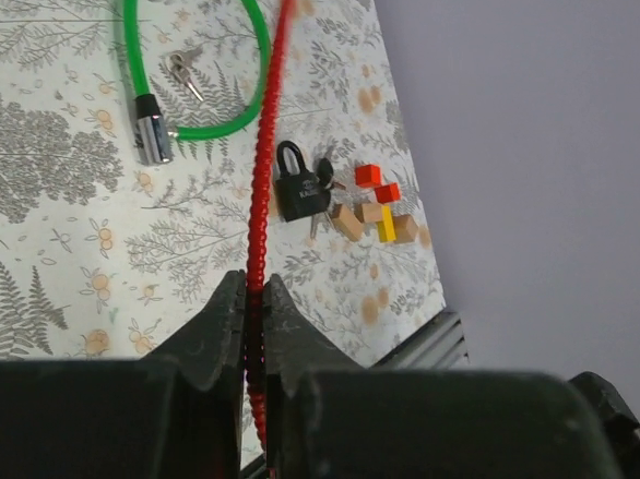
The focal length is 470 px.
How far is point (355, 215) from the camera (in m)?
0.622
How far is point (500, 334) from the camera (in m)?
0.762
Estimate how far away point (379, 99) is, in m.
0.729
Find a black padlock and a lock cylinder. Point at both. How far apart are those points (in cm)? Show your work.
Black padlock: pixel (300, 203), depth ≈ 50.5 cm
Lock cylinder: pixel (153, 135), depth ≈ 38.8 cm
Offset across the image ≈ 14.2 cm
Depth offset = 50.5 - 38.8 = 11.7 cm
Distance = √(offset across the image² + depth offset²) = √(14.2² + 11.7²) = 18.4 cm
